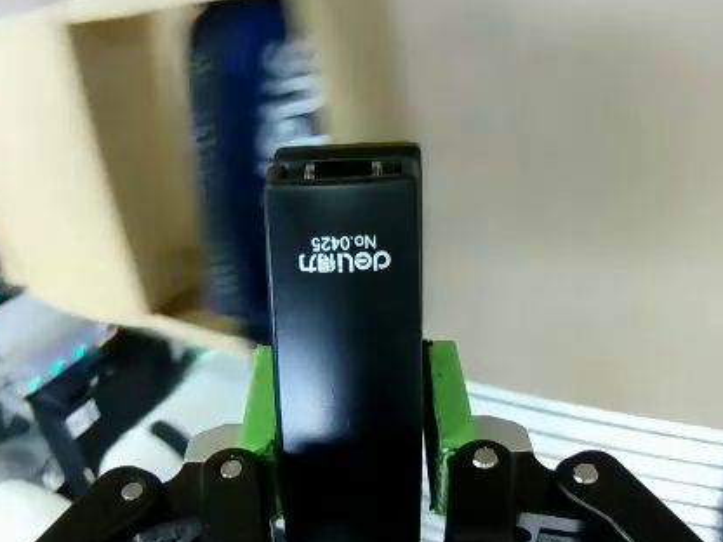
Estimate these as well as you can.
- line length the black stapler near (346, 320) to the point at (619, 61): 25.6cm
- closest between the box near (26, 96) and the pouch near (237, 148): the pouch
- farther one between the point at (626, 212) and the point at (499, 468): the point at (626, 212)
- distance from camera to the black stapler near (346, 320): 11.7cm
